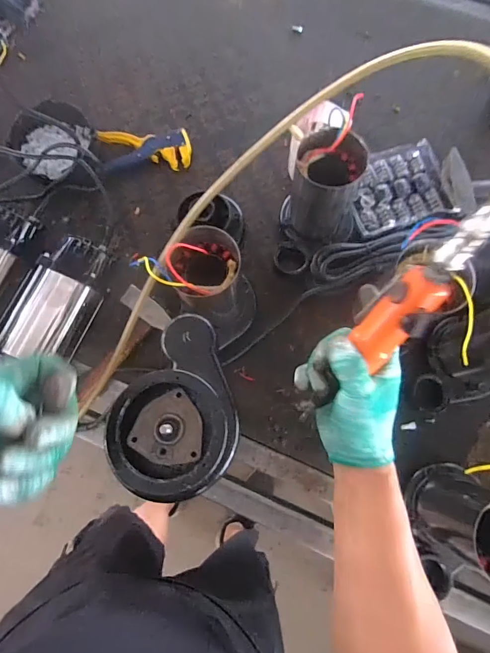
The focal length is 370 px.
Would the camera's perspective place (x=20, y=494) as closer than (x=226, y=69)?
Yes

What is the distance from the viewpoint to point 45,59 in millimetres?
723

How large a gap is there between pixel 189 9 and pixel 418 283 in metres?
0.785

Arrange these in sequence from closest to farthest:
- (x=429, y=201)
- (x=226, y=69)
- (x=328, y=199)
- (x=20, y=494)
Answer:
(x=20, y=494) → (x=328, y=199) → (x=429, y=201) → (x=226, y=69)

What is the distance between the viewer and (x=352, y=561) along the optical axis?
13.77 inches

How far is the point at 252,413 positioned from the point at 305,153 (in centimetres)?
37.7

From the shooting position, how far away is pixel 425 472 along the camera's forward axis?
523 millimetres

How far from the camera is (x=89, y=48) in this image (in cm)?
73.3

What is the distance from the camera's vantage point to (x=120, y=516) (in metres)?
0.773

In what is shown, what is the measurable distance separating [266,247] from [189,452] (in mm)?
389

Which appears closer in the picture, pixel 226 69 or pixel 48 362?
pixel 48 362

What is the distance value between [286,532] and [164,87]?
792mm

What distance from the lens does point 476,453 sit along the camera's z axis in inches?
21.77

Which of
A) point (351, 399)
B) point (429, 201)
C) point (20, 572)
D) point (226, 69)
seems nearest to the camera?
point (351, 399)

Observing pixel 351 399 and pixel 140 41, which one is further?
pixel 140 41

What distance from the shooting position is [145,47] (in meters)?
0.731

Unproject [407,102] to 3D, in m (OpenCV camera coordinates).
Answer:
(0.297, -0.409, 0.682)

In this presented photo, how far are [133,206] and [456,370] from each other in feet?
1.913

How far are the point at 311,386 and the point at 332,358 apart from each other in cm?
5.4

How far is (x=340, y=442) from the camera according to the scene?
1.204ft

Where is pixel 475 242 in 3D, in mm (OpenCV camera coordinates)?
(170, -62, 276)

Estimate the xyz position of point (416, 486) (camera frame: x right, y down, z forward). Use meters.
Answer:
(0.236, 0.219, 0.513)

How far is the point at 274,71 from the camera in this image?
711 millimetres
